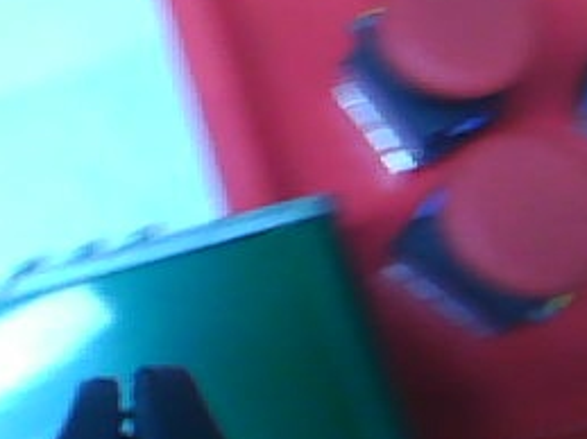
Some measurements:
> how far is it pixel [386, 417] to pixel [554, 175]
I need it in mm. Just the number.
64
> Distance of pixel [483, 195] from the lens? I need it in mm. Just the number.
253
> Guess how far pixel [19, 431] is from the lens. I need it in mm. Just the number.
240
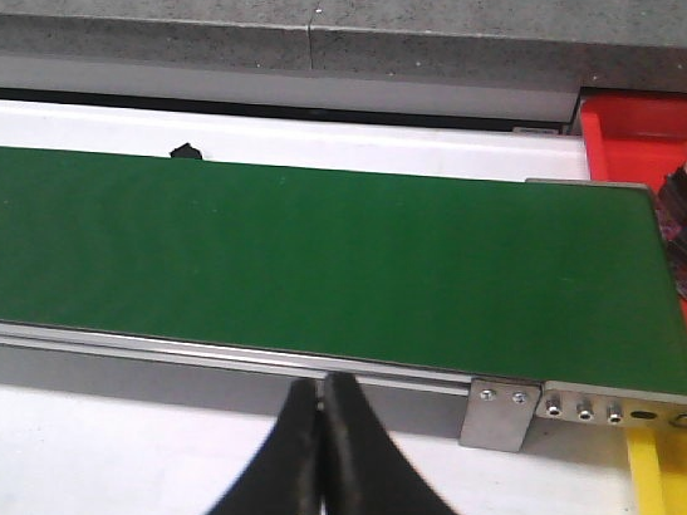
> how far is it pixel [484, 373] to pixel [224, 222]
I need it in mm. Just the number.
181
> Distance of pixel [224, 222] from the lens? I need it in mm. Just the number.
385
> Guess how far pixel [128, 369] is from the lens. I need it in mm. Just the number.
397
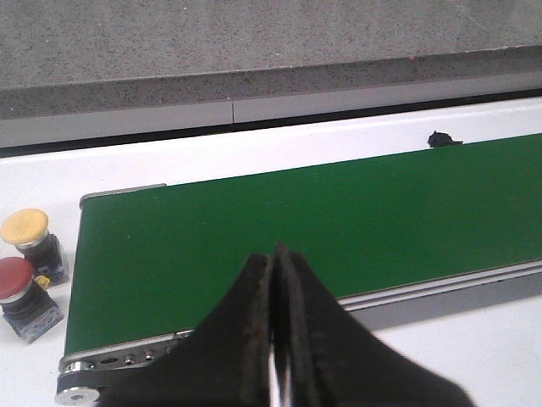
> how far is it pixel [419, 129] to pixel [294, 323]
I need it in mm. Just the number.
552
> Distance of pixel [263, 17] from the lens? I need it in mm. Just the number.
607
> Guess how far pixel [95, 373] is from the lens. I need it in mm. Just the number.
282
